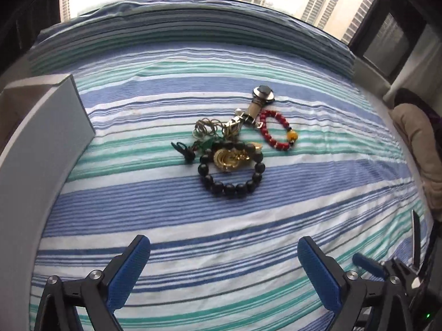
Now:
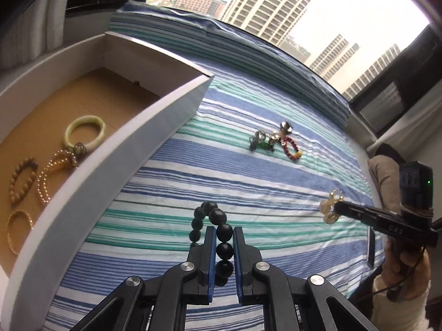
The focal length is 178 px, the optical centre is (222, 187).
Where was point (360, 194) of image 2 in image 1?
[394, 164]
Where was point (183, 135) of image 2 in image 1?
[73, 183]
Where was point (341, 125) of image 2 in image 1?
[348, 74]
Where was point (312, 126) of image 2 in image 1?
[310, 82]
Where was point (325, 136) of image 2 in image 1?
[331, 92]
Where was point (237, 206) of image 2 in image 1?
[161, 291]
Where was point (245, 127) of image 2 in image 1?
[181, 120]
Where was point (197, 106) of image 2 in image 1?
[83, 127]
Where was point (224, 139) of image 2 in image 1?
[134, 162]
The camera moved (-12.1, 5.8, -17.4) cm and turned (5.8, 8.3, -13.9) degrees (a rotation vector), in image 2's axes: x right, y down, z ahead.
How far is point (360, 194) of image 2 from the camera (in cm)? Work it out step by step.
In image 1: (394, 164)
Lens distortion: too large to triangulate
Estimated depth ~ 55.6 cm
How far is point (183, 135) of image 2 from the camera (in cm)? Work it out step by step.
In image 1: (73, 183)
Lens distortion: too large to triangulate
Estimated depth ~ 30.3 cm
